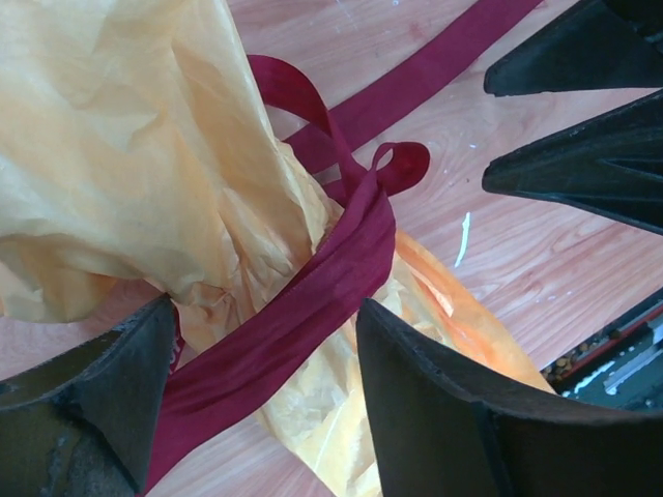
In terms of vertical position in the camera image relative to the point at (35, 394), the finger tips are further up.
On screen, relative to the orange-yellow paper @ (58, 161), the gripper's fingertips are lower.
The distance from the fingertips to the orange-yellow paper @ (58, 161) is 0.08 meters.
